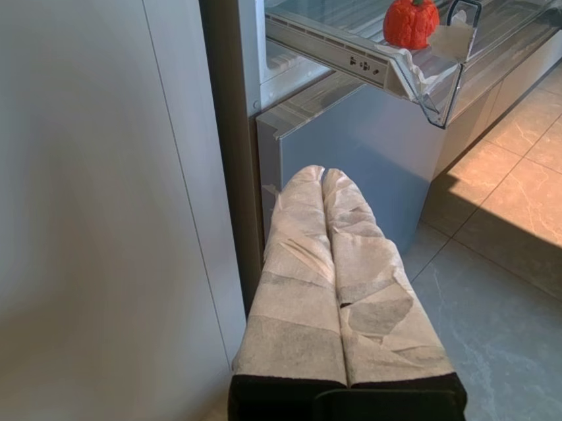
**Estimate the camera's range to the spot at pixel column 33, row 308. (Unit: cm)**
That's 51.5 cm.

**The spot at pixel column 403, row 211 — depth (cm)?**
It's about 116.1 cm away.

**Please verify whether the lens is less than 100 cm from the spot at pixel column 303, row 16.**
Yes

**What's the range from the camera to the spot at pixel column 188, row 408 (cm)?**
99.8 cm or so.

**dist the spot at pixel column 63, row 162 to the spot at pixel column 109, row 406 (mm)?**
Around 502 mm, point to point.

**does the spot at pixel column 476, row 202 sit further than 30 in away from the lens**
Yes

